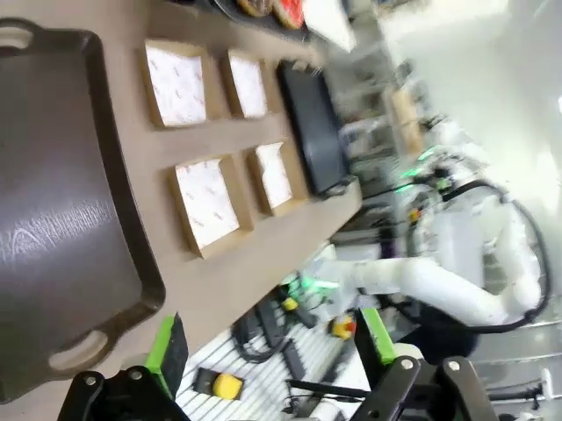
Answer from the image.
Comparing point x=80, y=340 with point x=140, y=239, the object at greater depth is point x=140, y=239.
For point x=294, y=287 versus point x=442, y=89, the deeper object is point x=442, y=89.
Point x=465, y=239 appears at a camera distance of 2.672 meters.
